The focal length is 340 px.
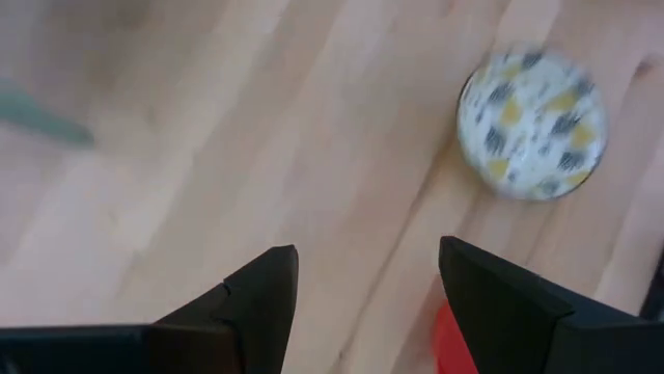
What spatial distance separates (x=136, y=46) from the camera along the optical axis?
0.30 metres

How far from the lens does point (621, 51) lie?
32.9 cm

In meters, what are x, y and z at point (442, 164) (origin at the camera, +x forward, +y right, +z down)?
(0.306, 0.098, -0.024)

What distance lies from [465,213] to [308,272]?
0.15 m

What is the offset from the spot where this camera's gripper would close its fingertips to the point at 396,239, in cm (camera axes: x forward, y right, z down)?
(18.7, 4.5, 2.4)

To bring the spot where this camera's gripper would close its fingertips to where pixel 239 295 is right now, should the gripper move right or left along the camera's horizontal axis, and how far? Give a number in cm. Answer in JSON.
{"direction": "left", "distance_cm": 3.0}

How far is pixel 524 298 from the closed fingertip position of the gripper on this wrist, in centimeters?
5.2

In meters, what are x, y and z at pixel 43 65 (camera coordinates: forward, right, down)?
(0.288, -0.253, -0.108)

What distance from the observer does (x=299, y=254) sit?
289 millimetres

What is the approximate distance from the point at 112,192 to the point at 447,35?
0.33 metres

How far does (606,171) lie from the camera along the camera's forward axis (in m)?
0.32

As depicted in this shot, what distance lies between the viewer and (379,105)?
30.7 centimetres

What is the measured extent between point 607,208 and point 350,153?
24.8 cm

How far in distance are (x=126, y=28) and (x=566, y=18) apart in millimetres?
418

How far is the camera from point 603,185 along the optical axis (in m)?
0.32

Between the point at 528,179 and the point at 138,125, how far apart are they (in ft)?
1.11

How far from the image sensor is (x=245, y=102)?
299 mm

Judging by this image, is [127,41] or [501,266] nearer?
[501,266]

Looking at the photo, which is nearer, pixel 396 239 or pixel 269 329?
pixel 269 329

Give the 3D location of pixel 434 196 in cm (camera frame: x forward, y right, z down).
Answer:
(30.3, 9.0, 0.6)

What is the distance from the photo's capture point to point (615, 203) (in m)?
0.31

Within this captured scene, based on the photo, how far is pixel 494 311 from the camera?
0.248 ft

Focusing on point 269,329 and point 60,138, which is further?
point 60,138

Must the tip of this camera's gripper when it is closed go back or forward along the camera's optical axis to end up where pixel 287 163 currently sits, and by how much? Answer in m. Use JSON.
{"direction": "forward", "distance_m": 0.186}

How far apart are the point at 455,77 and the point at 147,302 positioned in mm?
337
